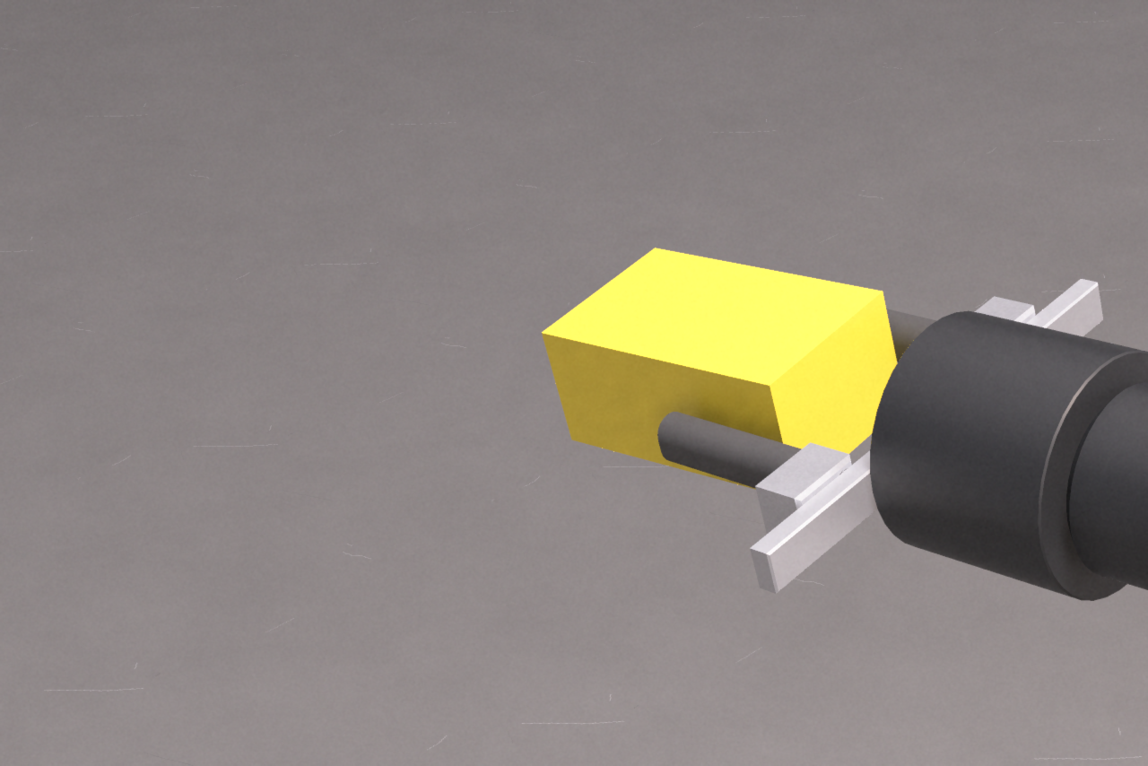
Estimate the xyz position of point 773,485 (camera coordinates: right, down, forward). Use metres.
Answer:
(0.046, 0.024, 0.566)

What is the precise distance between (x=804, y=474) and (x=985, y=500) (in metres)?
0.046

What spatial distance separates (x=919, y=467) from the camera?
21.79 inches

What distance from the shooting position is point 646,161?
56.64 inches

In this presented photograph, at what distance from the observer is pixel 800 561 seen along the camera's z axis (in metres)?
0.555

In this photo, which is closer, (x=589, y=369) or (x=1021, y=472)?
(x=1021, y=472)

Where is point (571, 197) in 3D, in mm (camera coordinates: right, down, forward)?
(-1, -106, 1397)

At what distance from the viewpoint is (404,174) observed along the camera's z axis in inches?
56.59

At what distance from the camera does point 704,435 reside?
0.596 meters

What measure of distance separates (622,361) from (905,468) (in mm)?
94

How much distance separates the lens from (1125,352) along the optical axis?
542 mm

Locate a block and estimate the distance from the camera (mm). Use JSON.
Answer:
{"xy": [721, 356], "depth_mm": 605}

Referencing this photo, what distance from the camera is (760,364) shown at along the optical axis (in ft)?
1.959

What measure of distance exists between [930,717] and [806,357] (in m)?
0.389

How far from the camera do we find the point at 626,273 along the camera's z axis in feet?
2.155

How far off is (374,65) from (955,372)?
1084mm

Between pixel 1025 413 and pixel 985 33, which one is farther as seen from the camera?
pixel 985 33

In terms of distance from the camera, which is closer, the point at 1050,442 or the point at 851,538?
the point at 1050,442
